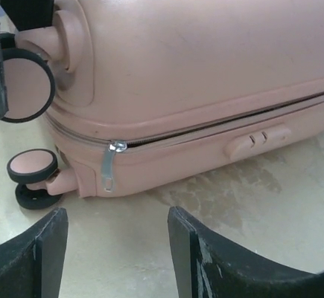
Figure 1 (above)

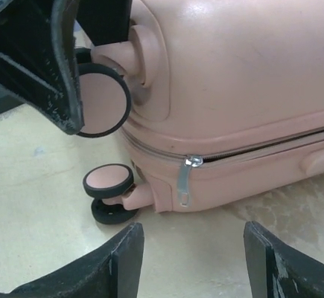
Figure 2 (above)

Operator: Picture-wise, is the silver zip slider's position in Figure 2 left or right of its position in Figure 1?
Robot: right
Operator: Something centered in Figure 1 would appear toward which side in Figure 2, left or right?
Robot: right
